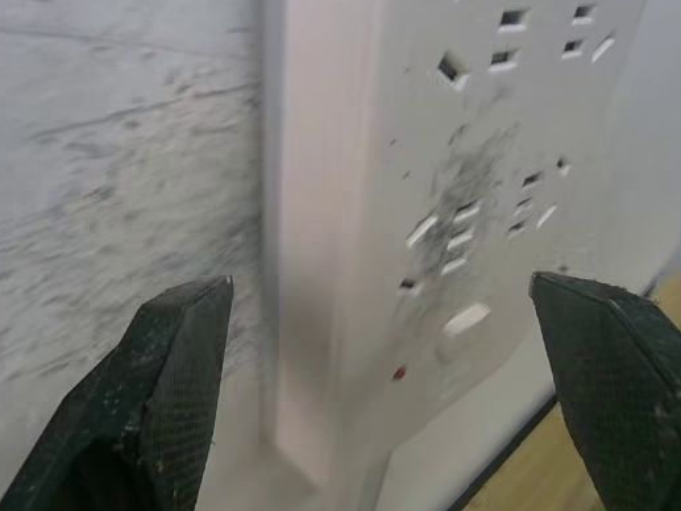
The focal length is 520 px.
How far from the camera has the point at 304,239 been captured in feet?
0.347

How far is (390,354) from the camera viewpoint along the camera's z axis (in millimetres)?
124

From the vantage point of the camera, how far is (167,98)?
0.295 feet

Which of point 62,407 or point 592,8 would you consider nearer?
point 62,407

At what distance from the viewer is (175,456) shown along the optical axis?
0.226ft

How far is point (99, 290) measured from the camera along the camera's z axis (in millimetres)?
99

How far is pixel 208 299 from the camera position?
84 millimetres

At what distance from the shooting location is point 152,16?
83mm

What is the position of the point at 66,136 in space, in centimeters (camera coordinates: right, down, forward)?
(-4.4, -1.9, 8.2)

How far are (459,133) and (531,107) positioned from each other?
2.6 centimetres

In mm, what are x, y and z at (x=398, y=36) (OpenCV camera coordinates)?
(9, -34, 80)

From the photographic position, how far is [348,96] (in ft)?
0.275

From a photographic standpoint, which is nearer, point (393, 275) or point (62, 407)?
point (62, 407)

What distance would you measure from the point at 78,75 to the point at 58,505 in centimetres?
6.0

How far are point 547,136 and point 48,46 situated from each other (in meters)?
0.106

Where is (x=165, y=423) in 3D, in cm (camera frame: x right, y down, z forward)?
(-2.2, 2.1, 6.6)

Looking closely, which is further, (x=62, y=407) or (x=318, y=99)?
(x=318, y=99)

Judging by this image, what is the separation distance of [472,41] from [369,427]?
9.5 cm

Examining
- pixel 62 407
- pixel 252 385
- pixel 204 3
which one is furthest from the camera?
pixel 252 385

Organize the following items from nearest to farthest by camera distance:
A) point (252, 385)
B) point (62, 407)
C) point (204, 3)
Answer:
point (62, 407) → point (204, 3) → point (252, 385)

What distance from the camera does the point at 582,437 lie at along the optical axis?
0.081m

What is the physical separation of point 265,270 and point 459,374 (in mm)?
79
